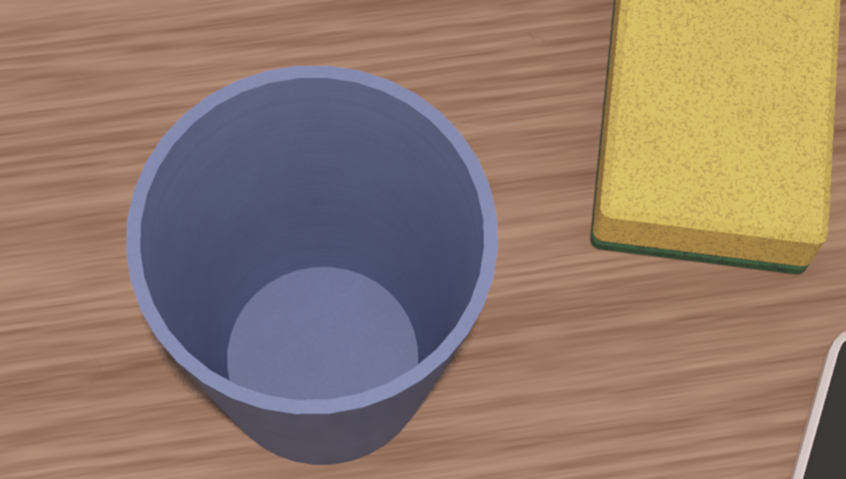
Question: How far away from the viewer does the cup located at column 313, row 254 sit? (in meters)
Answer: The estimated depth of the cup located at column 313, row 254 from the camera is 0.492m.

Question: Let me know the depth of the spot at column 680, row 22. (in meters)
Answer: Measured from the camera, the spot at column 680, row 22 is 0.501m away.

Question: Estimate the real-world distance between the spot at column 397, row 442 and the cup located at column 313, row 254. (in meters)
Answer: From the spot at column 397, row 442 to the cup located at column 313, row 254 it is 0.054m.

